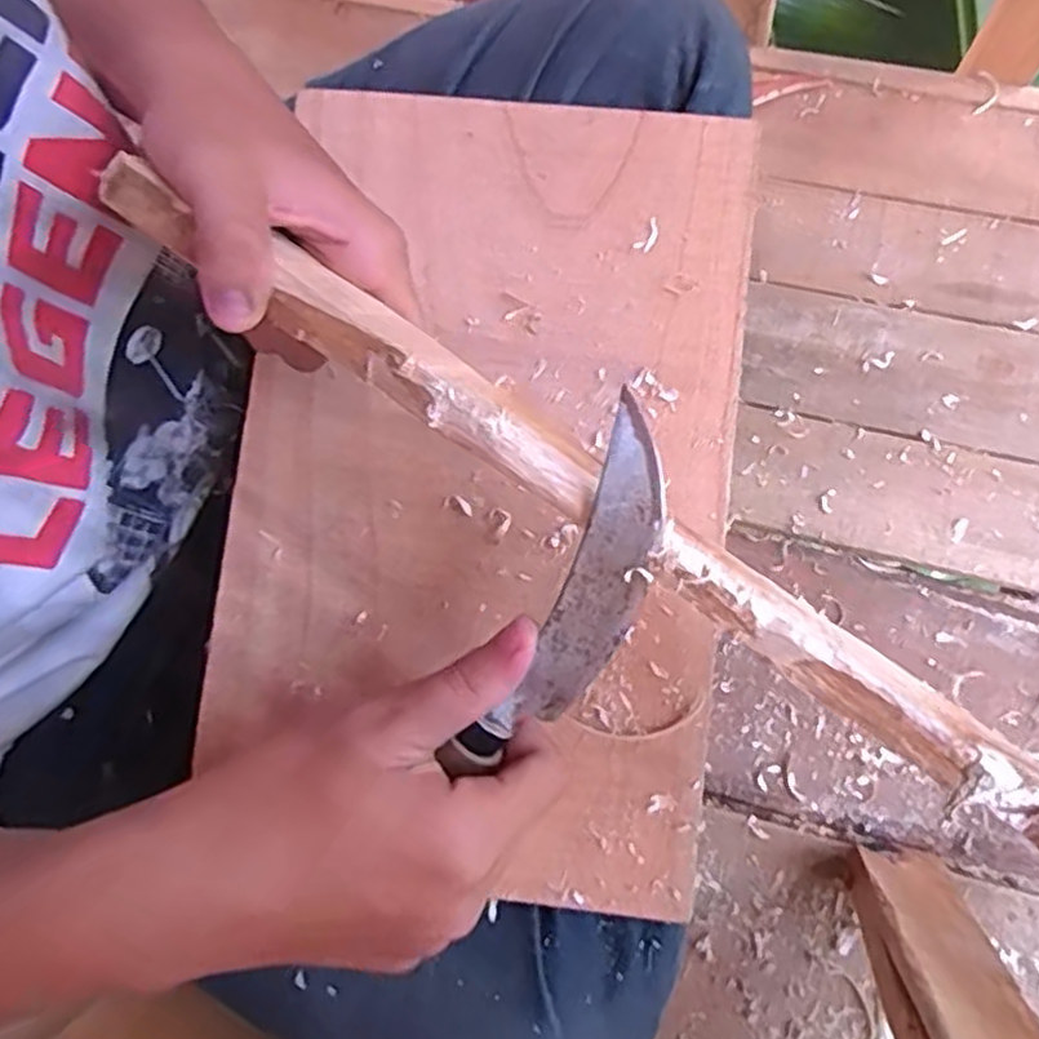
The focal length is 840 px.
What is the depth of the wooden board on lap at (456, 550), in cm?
34.6
